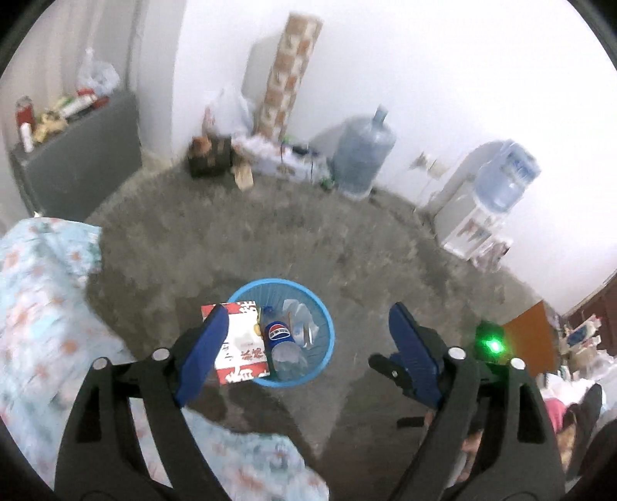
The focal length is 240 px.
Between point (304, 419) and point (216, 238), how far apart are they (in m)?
0.67

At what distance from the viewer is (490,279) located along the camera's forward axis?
4.015 ft

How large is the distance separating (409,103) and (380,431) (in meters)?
1.40

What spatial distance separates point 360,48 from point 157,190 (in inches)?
45.33

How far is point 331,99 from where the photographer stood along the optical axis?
3.525ft

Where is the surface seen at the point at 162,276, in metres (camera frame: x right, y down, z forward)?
(-0.477, 0.100, 0.656)

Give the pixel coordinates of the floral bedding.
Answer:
(39,308)

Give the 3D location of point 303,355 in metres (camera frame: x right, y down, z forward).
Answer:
(-0.015, 0.261, 0.517)

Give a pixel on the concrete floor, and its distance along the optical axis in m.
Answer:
(231, 239), 0.828 m

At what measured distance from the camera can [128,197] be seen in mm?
774

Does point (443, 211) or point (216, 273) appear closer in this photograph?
point (216, 273)

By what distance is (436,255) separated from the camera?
115.6 cm

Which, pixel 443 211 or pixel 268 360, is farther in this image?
pixel 443 211

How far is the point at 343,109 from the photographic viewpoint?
3.595ft

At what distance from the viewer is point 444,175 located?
46.17 inches

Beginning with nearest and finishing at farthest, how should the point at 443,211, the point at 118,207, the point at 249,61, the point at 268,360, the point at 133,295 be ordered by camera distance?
the point at 268,360
the point at 133,295
the point at 118,207
the point at 249,61
the point at 443,211

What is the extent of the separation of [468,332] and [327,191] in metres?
1.00

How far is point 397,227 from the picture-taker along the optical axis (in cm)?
117.7

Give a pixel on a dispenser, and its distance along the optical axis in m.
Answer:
[501, 181], 0.850 m

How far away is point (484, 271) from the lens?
1.25 metres
